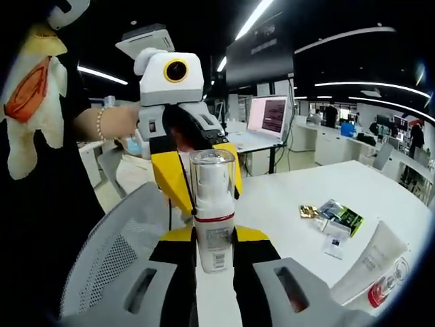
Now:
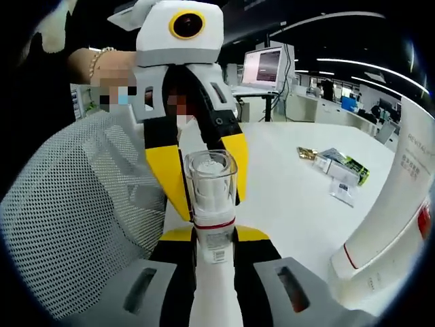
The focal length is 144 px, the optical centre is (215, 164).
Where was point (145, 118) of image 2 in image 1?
moved
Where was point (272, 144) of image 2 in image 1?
[277, 204]
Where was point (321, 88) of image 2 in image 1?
[320, 114]
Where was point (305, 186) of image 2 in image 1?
[303, 247]
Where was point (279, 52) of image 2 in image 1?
[284, 101]
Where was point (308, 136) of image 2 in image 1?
[308, 186]
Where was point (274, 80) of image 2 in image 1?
[279, 130]
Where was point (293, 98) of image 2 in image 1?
[294, 129]
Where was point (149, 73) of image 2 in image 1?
moved
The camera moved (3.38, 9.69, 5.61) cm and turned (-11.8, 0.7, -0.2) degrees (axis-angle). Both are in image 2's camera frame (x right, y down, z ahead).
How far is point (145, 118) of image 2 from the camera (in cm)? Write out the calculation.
Same point in image 1: it moved, so can't triangulate
Depth ~ 8.4 cm
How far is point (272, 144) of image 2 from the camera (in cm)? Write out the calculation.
Same point in image 1: (277, 204)
Lens distortion: too large to triangulate
Depth ~ 38.2 cm
